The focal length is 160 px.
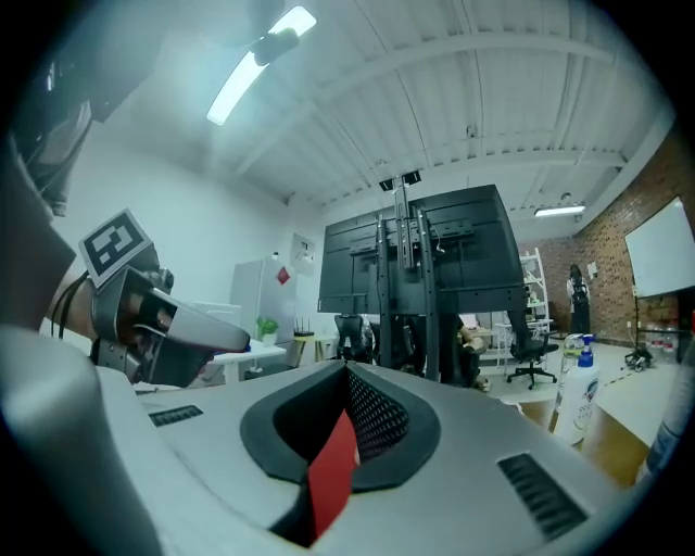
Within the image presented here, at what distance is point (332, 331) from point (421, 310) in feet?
8.318

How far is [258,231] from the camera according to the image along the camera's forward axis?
215.5 cm

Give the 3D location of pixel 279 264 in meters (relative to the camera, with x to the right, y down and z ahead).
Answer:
(-0.731, -0.149, 1.740)

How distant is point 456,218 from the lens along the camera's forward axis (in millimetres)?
771

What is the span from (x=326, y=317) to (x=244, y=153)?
2.934 metres

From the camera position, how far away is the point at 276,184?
2442 millimetres

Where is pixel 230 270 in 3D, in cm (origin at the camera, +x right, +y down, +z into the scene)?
(-140.9, -8.4, 177.2)

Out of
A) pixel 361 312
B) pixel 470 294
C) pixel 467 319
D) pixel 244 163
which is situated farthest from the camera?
pixel 467 319

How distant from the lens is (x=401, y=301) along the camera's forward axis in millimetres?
821

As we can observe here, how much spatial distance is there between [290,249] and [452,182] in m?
2.907

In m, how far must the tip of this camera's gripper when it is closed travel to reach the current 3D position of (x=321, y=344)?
2.162

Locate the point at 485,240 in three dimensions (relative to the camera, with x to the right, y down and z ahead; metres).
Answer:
(0.720, -0.191, 0.677)

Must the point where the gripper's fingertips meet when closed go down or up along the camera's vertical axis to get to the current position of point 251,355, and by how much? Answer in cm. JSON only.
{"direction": "down", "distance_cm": 39.3}

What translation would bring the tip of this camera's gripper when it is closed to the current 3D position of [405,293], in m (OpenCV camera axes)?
(0.321, 0.030, 0.715)

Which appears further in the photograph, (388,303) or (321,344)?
(321,344)

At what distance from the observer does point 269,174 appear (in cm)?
221.9

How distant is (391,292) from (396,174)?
2290 millimetres

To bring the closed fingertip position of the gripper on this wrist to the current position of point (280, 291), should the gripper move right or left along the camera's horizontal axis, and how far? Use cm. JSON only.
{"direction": "left", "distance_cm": 70.4}

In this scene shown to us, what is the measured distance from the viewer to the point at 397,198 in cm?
90.1

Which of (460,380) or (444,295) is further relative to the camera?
(460,380)

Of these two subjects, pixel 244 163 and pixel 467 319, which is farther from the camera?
pixel 467 319

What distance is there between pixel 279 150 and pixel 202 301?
7.051 ft

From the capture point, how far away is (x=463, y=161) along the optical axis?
5.829 feet

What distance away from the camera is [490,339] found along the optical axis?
3.000 meters

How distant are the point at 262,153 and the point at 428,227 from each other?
2133mm

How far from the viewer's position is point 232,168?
6.026 feet

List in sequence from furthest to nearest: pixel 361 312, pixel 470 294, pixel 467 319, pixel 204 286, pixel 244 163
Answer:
pixel 467 319
pixel 244 163
pixel 204 286
pixel 361 312
pixel 470 294
